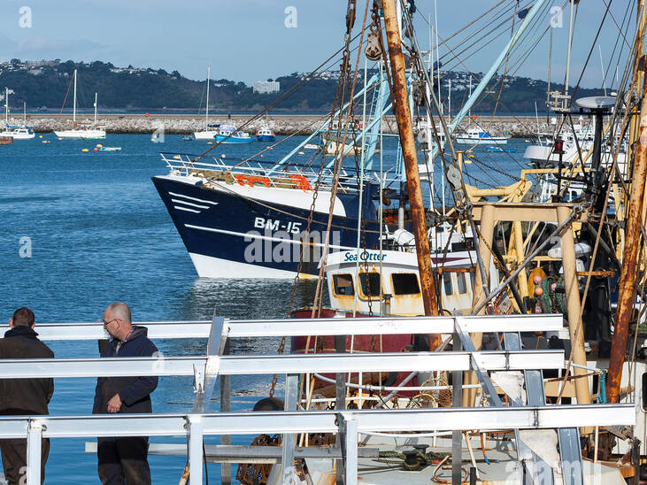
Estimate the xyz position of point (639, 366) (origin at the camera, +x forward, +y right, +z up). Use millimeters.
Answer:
(17645, 4526, -1784)

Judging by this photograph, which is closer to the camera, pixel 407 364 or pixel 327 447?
pixel 407 364

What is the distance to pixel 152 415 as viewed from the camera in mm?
6092

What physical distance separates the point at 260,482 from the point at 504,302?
9270mm

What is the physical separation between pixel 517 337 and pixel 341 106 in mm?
7178

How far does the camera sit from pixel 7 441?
30.8ft

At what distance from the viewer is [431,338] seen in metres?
15.7

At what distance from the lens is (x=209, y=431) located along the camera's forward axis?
585 centimetres

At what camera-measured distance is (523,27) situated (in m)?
30.7

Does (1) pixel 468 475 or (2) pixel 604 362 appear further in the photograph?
(2) pixel 604 362

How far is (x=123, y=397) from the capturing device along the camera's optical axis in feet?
27.4

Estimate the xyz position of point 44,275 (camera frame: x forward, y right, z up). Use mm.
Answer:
(50735, -11597, -1377)

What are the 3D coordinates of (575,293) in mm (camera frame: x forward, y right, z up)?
(15330, 3136, -635)

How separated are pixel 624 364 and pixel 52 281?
34641 millimetres

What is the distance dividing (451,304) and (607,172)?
634 cm

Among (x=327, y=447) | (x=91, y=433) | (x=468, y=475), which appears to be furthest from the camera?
(x=468, y=475)

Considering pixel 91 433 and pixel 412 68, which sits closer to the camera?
pixel 91 433

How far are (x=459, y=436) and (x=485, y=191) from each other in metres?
22.8

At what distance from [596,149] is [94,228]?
56.4 m

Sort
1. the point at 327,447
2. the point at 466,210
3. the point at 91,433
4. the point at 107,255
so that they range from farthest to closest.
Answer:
the point at 107,255
the point at 466,210
the point at 327,447
the point at 91,433

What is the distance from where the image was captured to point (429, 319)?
355 inches

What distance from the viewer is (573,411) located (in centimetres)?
608

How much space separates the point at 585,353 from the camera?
16.3 m
